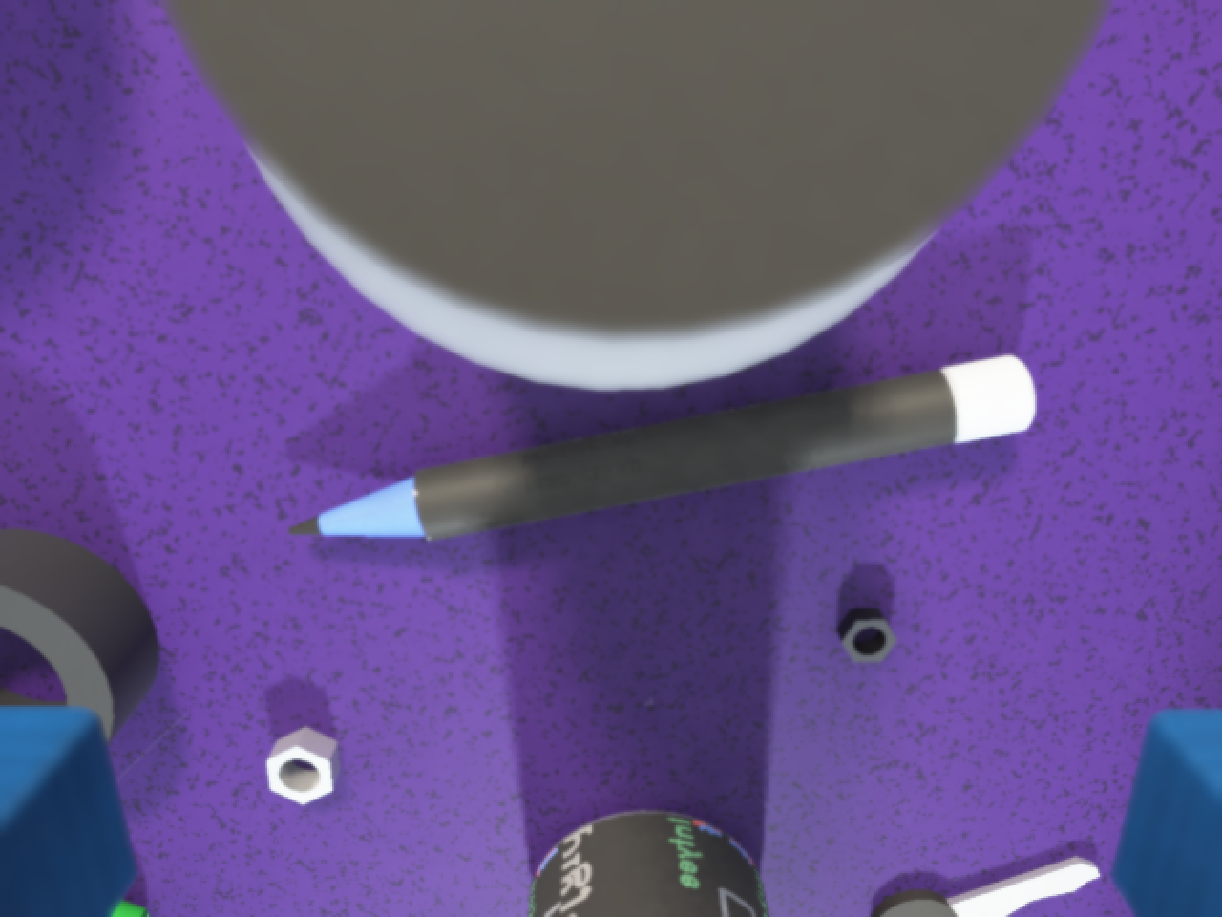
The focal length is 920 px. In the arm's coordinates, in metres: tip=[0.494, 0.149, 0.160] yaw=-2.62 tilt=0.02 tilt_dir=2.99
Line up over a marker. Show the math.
Marker: pixel (695, 453)
Spot straight below the gripper: (614, 466)
Offset right in the picture: about 0.014 m
Offset up in the picture: about 0.002 m
Picture right, in the arm's axes = (cos(yaw), sin(yaw)) = (cos(-2.62), sin(-2.62)) = (-0.867, -0.498)
Picture up, in the arm's axes = (-sin(yaw), cos(yaw)) = (0.498, -0.867)
Move = offset right * picture right + offset up * picture up = 0.014 * (-0.867, -0.498) + 0.002 * (0.498, -0.867) = (-0.011, -0.009) m
New position = tip + move = (0.494, 0.149) + (-0.011, -0.009) = (0.483, 0.140) m
Distance to move = sqrt((-0.011)^2 + (-0.009)^2) = 0.014 m
Lined up before moving (within 0.02 m)? 0.014 < 0.02, so yes
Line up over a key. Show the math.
Key: pixel (991, 895)
Spot straight below the gripper: (614, 466)
Offset right in the picture: about 0.085 m
Offset up in the picture: about -0.110 m
Picture right, in the arm's axes = (cos(yaw), sin(yaw)) = (cos(-2.62), sin(-2.62)) = (-0.867, -0.498)
Picture up, in the arm's axes = (-sin(yaw), cos(yaw)) = (0.498, -0.867)
Move = offset right * picture right + offset up * picture up = 0.085 * (-0.867, -0.498) + (-0.110) * (0.498, -0.867) = (-0.128, 0.053) m
New position = tip + move = (0.494, 0.149) + (-0.128, 0.053) = (0.366, 0.202) m
Distance to move = sqrt((-0.128)^2 + 0.053^2) = 0.139 m
Lined up before moving (within 0.02 m)? 0.139 >= 0.02, so no
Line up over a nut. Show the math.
Nut: pixel (871, 646)
Spot straight below the gripper: (614, 466)
Offset right in the picture: about 0.051 m
Offset up in the picture: about -0.043 m
Picture right, in the arm's axes = (cos(yaw), sin(yaw)) = (cos(-2.62), sin(-2.62)) = (-0.867, -0.498)
Picture up, in the arm's axes = (-sin(yaw), cos(yaw)) = (0.498, -0.867)
Move = offset right * picture right + offset up * picture up = 0.051 * (-0.867, -0.498) + (-0.043) * (0.498, -0.867) = (-0.066, 0.012) m
New position = tip + move = (0.494, 0.149) + (-0.066, 0.012) = (0.428, 0.161) m
Distance to move = sqrt((-0.066)^2 + 0.012^2) = 0.067 m
Lined up before moving (within 0.02 m)? 0.067 >= 0.02, so no
